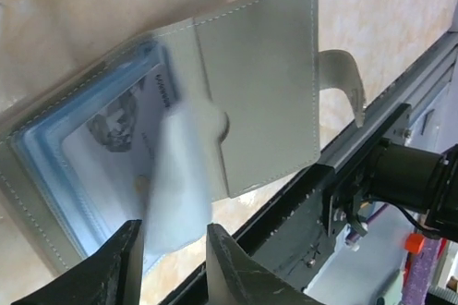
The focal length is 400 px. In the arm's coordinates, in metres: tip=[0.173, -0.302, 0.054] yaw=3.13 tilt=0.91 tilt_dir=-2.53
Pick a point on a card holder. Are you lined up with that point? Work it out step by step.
Card holder: at (239, 61)
Going straight down, the gripper lands at: (117, 207)
Error right in the image ≈ 0.061 m
Error up in the image ≈ 0.057 m
Image right, in the arm's axes = (cos(yaw), sin(yaw)) = (cos(3.13), sin(3.13)) = (-1.000, 0.012)
Image up, in the arm's axes = (-sin(yaw), cos(yaw)) = (-0.012, -1.000)
Move = error right * image right + error up * image up = 0.061 * (-1.000, 0.012) + 0.057 * (-0.012, -1.000) = (-0.062, -0.056) m
New position = tip + move = (0.173, -0.302) + (-0.062, -0.056) = (0.111, -0.358) m
Length of the move = sqrt((-0.062)^2 + (-0.056)^2) = 0.084 m
Lined up (within 0.02 m)? 0.084 >= 0.02, so no
